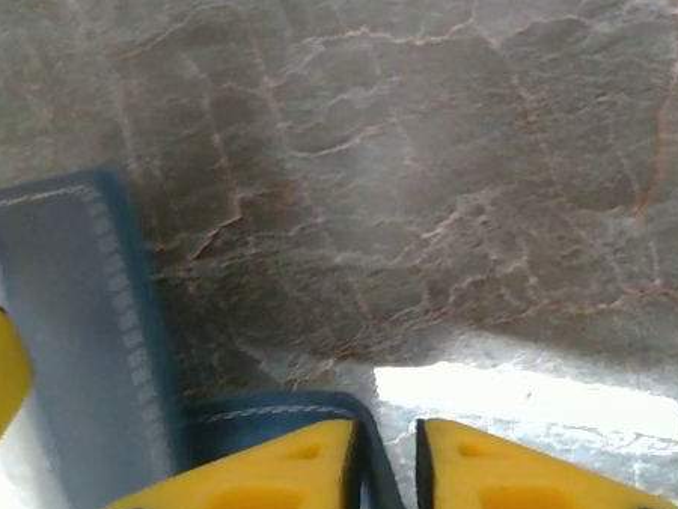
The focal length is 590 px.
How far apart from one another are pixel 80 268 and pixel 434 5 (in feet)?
0.29

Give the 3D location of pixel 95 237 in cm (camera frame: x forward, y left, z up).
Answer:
(12.5, 5.0, 0.4)

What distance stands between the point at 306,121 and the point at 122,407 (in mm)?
74

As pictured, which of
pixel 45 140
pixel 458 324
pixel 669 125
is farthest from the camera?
pixel 45 140

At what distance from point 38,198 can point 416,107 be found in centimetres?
8.2

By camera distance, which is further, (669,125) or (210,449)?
(210,449)

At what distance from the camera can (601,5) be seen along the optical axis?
0.291 ft

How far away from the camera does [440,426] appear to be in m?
0.09

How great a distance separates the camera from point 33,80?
5.19 inches

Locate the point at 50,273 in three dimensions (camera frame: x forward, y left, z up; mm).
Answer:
(129, 60, -4)

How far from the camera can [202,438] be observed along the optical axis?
0.14 m

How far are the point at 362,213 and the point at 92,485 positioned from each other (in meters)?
0.09

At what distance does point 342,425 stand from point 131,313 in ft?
0.20

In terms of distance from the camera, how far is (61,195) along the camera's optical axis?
126 millimetres

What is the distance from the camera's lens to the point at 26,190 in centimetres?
13.9

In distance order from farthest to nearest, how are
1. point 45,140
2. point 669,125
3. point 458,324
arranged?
point 45,140 → point 458,324 → point 669,125

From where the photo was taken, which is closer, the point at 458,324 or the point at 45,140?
the point at 458,324

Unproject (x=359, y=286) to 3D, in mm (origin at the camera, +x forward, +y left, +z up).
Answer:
(119, -4, -6)

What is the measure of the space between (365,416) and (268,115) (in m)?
0.07

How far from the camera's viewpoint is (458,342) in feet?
0.38

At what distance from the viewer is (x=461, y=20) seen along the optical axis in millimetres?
97

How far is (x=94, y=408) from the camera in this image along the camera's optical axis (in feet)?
0.44
